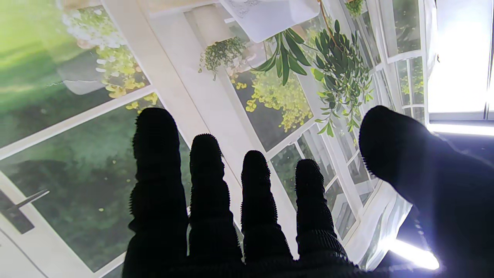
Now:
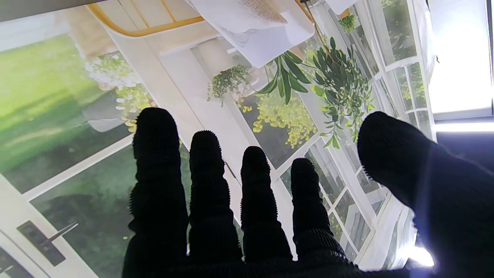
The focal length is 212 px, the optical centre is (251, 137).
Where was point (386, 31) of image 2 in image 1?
[392, 21]
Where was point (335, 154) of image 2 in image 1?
[328, 141]
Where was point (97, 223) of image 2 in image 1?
[71, 192]
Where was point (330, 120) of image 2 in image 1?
[327, 106]
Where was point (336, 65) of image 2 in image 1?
[339, 50]
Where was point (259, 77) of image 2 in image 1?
[257, 52]
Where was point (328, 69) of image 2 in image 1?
[329, 53]
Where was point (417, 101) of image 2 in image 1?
[415, 97]
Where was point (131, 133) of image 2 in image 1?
[112, 99]
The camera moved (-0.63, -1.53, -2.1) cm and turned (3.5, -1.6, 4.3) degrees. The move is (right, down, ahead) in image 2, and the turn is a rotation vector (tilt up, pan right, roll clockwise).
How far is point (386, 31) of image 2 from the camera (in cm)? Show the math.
In image 1: (392, 21)
Lens distortion: small
With the camera's turn undone = (392, 21) rotated by (-3.5, 1.6, -4.3) degrees = (387, 25)
Shift in y = 25 - 31 = -6 px, too small to triangulate
Estimated depth ≈ 88.9 cm
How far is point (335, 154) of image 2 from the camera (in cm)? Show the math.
In image 1: (328, 141)
Lens distortion: small
With the camera's turn undone = (328, 141) rotated by (-3.5, 1.6, -4.3) degrees = (336, 148)
Shift in y = 148 - 154 = -6 px, too small to triangulate
Estimated depth ≈ 58.9 cm
